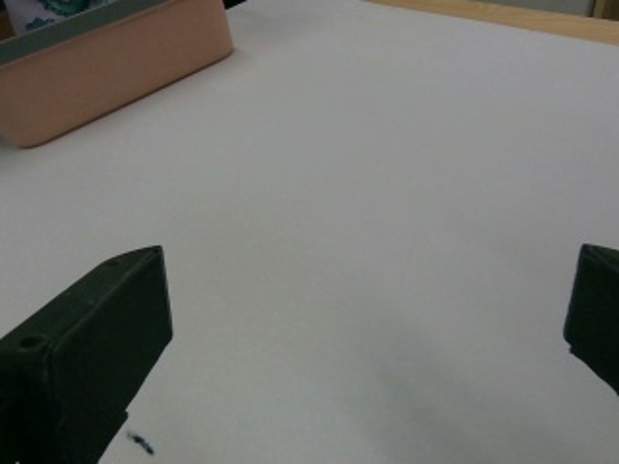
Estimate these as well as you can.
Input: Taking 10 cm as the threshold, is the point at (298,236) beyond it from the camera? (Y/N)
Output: Y
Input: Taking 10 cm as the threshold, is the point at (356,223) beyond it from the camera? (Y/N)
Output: Y
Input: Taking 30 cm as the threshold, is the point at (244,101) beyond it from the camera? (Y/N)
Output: Y
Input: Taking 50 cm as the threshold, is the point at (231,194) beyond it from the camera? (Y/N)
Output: N
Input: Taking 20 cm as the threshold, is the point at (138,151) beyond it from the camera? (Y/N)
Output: Y
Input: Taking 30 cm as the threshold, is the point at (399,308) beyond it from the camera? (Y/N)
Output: N
